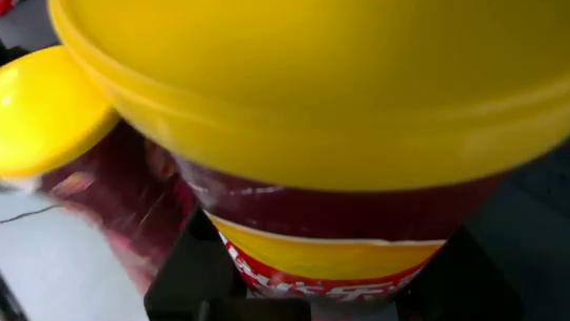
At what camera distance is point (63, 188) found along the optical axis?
0.135 meters

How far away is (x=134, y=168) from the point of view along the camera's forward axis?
154 mm

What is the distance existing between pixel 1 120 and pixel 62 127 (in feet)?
0.083

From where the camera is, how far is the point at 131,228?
17.4 centimetres

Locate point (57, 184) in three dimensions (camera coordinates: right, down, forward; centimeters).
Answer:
(-8.6, 0.9, 13.2)

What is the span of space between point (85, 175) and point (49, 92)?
0.111 feet

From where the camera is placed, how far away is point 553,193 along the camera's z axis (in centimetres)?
28.8

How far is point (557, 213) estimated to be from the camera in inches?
11.66

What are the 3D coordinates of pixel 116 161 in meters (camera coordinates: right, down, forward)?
(-0.069, 0.000, 0.143)

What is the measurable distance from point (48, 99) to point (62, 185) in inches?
1.29

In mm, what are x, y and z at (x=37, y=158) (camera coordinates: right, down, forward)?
(-86, -1, 121)

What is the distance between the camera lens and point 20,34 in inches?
22.28

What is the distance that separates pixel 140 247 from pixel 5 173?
7.8 centimetres

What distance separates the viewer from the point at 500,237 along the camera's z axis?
292mm

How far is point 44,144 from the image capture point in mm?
122

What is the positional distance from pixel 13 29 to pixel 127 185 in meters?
0.615

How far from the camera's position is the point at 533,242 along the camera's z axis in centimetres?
28.7
